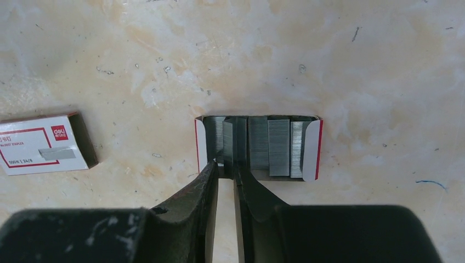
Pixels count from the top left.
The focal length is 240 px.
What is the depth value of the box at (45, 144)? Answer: 157 millimeters.
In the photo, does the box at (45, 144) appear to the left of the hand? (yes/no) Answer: Yes.
